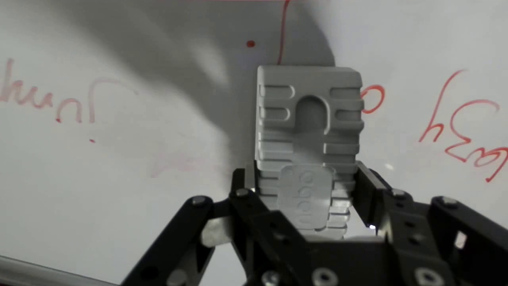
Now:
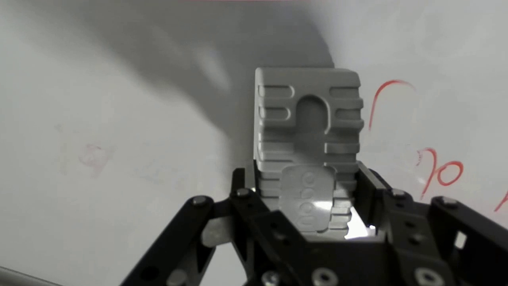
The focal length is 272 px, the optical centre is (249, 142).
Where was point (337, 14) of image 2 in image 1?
out of view
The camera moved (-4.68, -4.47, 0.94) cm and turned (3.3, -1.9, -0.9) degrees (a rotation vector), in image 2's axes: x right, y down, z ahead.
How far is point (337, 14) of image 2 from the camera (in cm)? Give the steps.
Same point in image 1: out of view, so can't triangulate
Depth ≈ 15.0 cm
